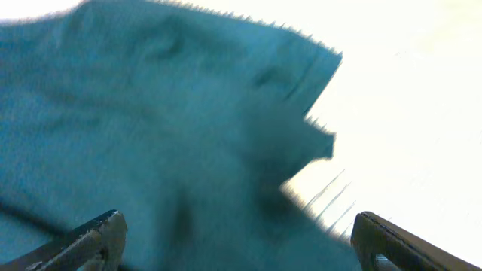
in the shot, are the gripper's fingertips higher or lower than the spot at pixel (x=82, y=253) higher
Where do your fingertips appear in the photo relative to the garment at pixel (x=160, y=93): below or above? below
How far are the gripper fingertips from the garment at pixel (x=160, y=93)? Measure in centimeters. 11.8
